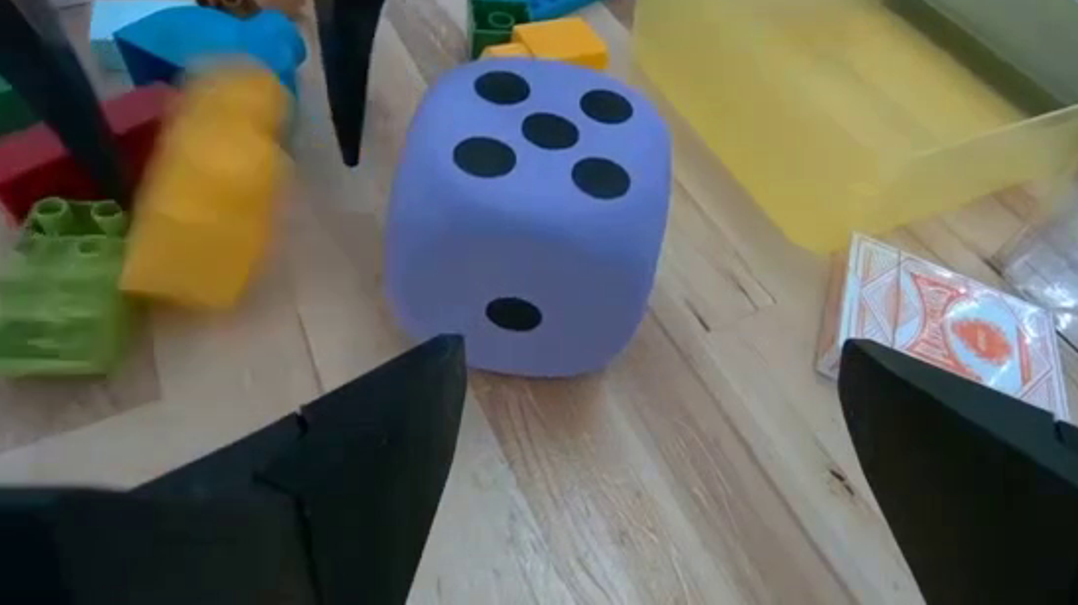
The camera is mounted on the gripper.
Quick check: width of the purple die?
For the purple die, the width is 3.0 in.
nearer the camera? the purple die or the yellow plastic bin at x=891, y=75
The purple die and the yellow plastic bin at x=891, y=75 differ in depth, and the closer of them is the purple die.
